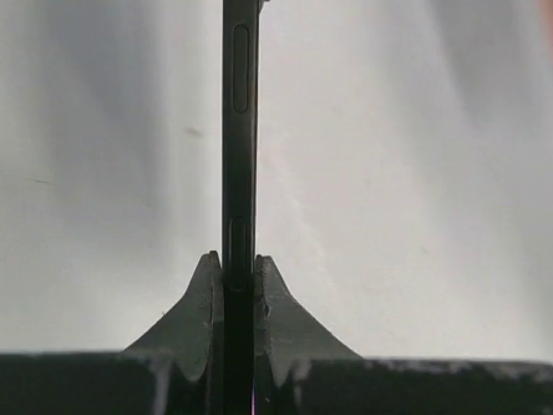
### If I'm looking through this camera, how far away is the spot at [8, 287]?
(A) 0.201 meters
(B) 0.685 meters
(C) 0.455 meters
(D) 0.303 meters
(A) 0.201 meters

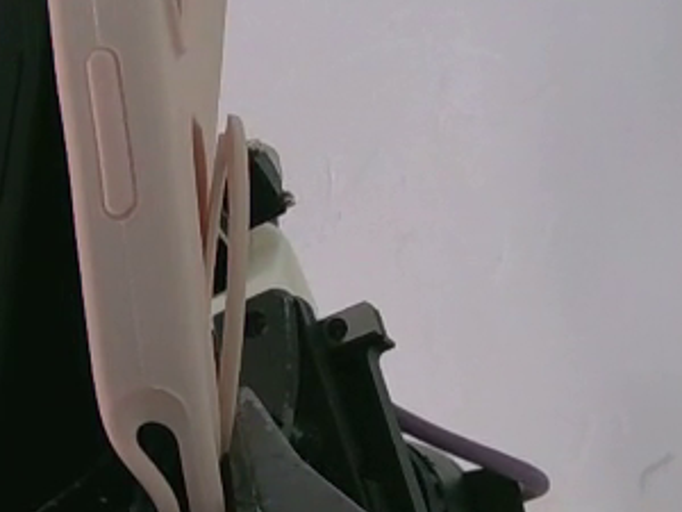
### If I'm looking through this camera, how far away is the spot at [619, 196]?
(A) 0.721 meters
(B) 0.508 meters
(A) 0.721 meters

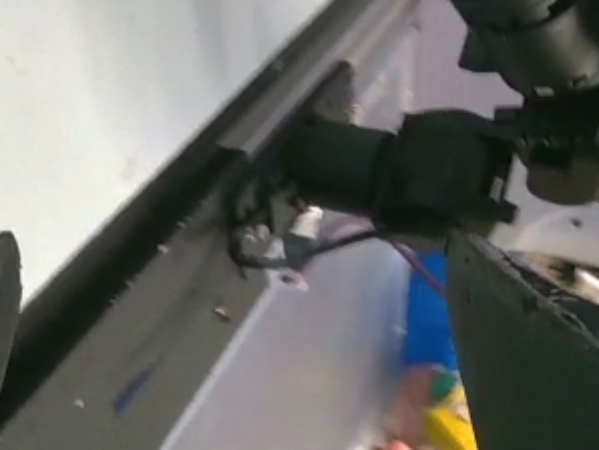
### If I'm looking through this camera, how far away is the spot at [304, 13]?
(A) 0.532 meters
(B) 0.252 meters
(A) 0.532 meters

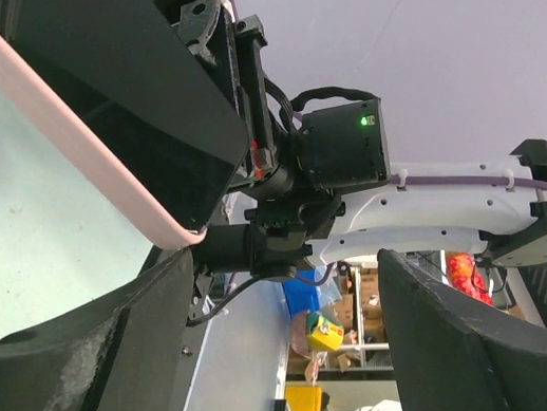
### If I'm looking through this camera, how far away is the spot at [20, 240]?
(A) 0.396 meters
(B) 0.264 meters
(B) 0.264 meters

